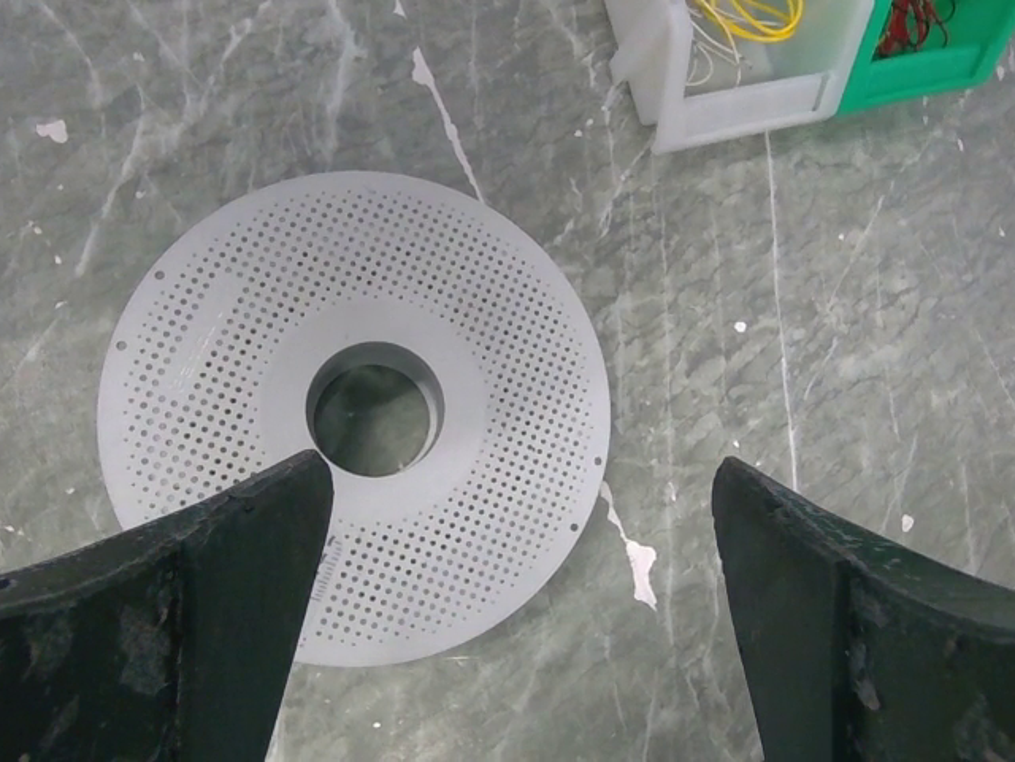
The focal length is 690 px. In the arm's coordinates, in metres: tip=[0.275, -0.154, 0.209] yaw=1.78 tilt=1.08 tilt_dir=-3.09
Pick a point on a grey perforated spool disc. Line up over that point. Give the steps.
Grey perforated spool disc: at (354, 399)
Where the gripper would land: (439, 483)
Offset right in the picture ≈ -0.035 m
Offset up in the picture ≈ 0.042 m
Picture right, in the arm's axes = (cos(yaw), sin(yaw)) = (cos(1.78), sin(1.78)) = (-0.208, 0.978)
Picture up, in the arm's axes = (-sin(yaw), cos(yaw)) = (-0.978, -0.208)
Move = offset right × picture right + offset up × picture up = -0.035 × (-0.208, 0.978) + 0.042 × (-0.978, -0.208) = (-0.034, -0.043) m
Target = tip + move = (0.275, -0.154) + (-0.034, -0.043) = (0.241, -0.197) m
Length of the move = √((-0.034)² + (-0.043)²) = 0.055 m
Lined up to begin with (within 0.02 m)? 0.055 ≥ 0.02, so no
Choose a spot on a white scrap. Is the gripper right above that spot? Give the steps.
White scrap: at (636, 556)
Where the gripper would land: (439, 483)
Offset right in the picture ≈ 0.114 m
Offset up in the picture ≈ -0.034 m
Picture right, in the arm's axes = (cos(yaw), sin(yaw)) = (cos(1.78), sin(1.78)) = (-0.208, 0.978)
Picture up, in the arm's axes = (-sin(yaw), cos(yaw)) = (-0.978, -0.208)
Move = offset right × picture right + offset up × picture up = 0.114 × (-0.208, 0.978) + (-0.034) × (-0.978, -0.208) = (0.010, 0.119) m
Target = tip + move = (0.275, -0.154) + (0.010, 0.119) = (0.285, -0.035) m
Length of the move = √(0.010² + 0.119²) = 0.119 m
Lined up (within 0.02 m)? 0.119 ≥ 0.02, so no
